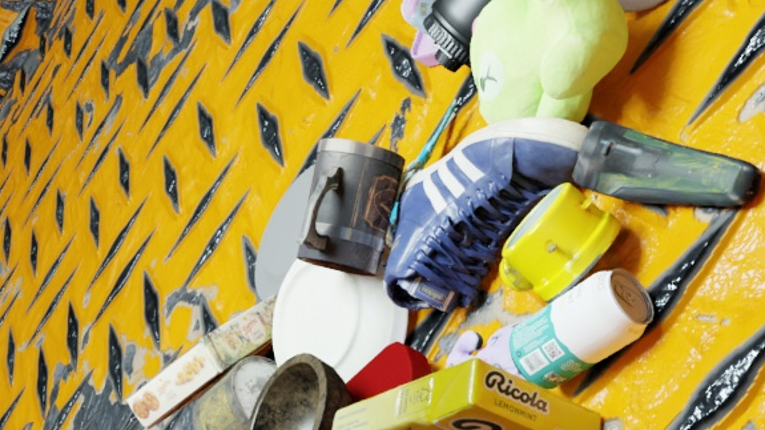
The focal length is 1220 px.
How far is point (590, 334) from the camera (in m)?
0.861
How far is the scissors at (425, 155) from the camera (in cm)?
118.0
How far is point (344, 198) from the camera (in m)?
1.039
